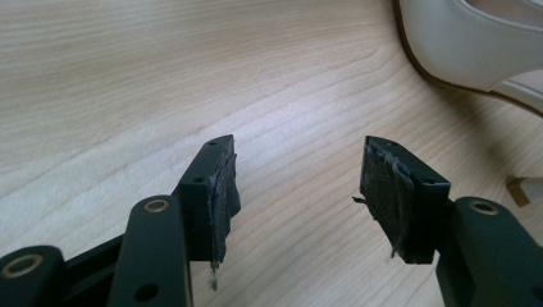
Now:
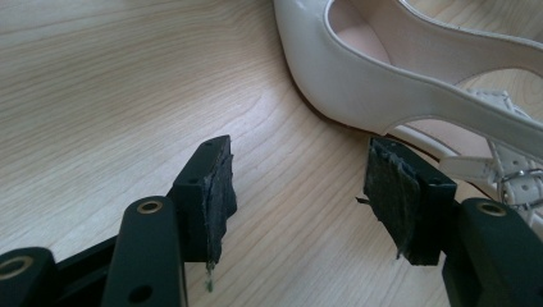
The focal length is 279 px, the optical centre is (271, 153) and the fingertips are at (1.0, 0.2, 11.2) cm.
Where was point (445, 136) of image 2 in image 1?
out of view
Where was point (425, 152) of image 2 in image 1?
[530, 108]
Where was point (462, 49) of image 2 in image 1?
out of view
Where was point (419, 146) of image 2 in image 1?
[523, 101]
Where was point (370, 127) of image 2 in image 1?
[476, 84]
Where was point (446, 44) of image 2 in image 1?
out of view
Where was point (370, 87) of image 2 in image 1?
[489, 45]
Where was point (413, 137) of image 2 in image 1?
[518, 92]
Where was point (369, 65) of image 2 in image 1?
[495, 25]
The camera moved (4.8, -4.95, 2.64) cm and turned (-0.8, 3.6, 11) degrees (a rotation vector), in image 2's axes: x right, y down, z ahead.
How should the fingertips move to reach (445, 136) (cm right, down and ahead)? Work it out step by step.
In image 1: out of view, so can't triangulate
Depth ≈ 11.9 cm
Right of the camera = (x - centre x) × depth / focal length = (445 - 271) × 11.9 / 279 = 7.4 cm
Down from the camera = (y - centre y) × depth / focal length = (136 - 153) × 11.9 / 279 = -0.7 cm
Offset = (right, down, depth) - fingertips = (7.4, -0.7, 11.9) - (1.0, 0.2, 11.2) = (6.4, -0.9, 0.7) cm
Is that point where the fingertips would close? no
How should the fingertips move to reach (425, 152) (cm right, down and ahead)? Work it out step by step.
In image 1: (530, 108)
Lens distortion: small
With the camera's turn undone = (530, 108) rotated by (0.8, -3.6, -11) degrees = (487, 62)
Disparity in y = 62 - 152 = -90 px
Pixels from centre = 62 - 153 = -91 px
Depth = (focal length × move down - pixels from centre × move ahead) / disparity = (279 × (-4.95) - (-91) × 2.64) / (-90) = (-1381.05 - (-240.24)) / (-90) = -1140.81 / (-90) = 12.7 cm
Right of the camera = (x - centre x) × depth / focal length = (425 - 271) × 12.7 / 279 = 7.0 cm
Down from the camera = (y - centre y) × depth / focal length = (152 - 153) × 12.7 / 279 = 0.0 cm
Offset = (right, down, depth) - fingertips = (7.0, 0.0, 12.7) - (1.0, 0.2, 11.2) = (6.0, -0.2, 1.5) cm
Is that point where the fingertips would close? no
